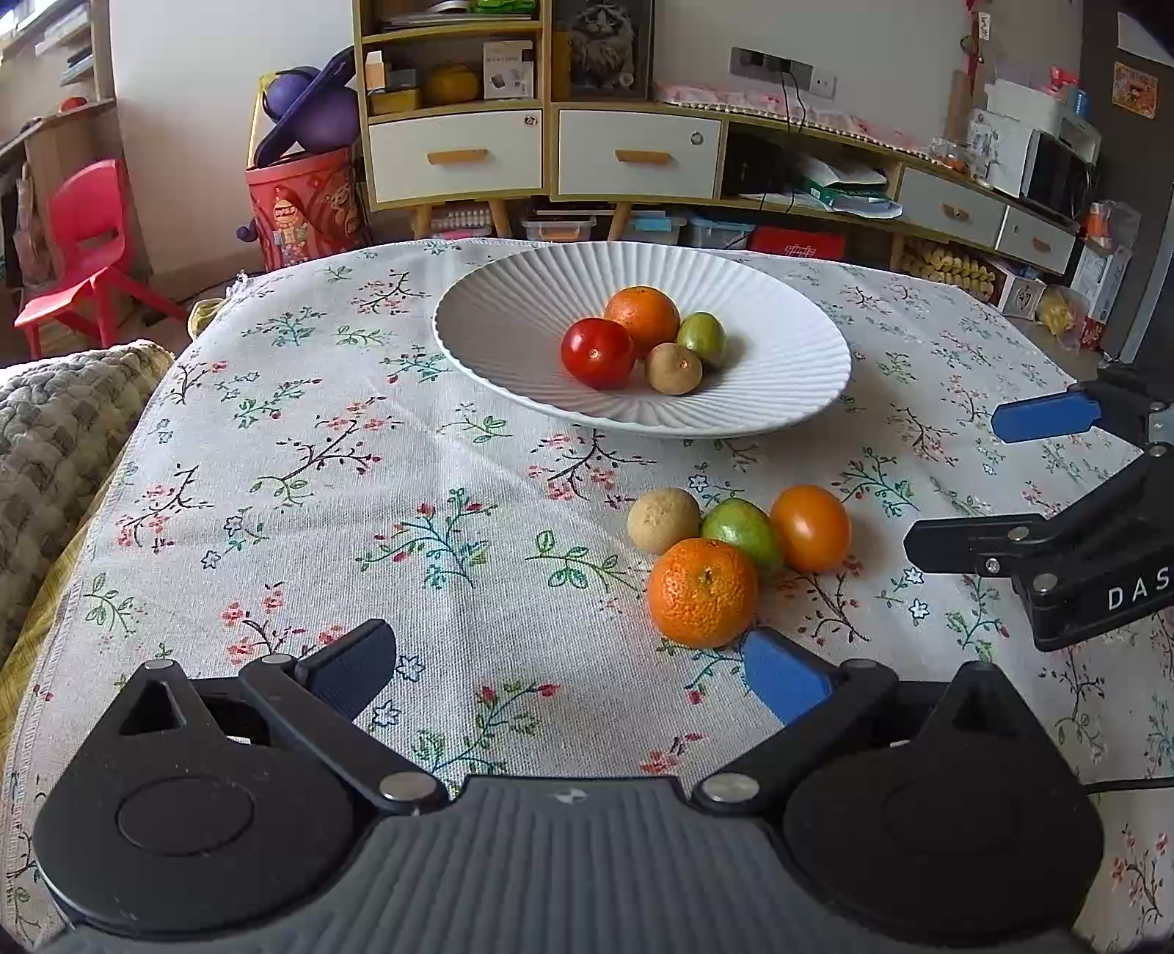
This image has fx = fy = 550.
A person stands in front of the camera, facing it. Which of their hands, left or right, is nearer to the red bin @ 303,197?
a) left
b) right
b) right
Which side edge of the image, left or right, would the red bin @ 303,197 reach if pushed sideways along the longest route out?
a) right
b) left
a) right
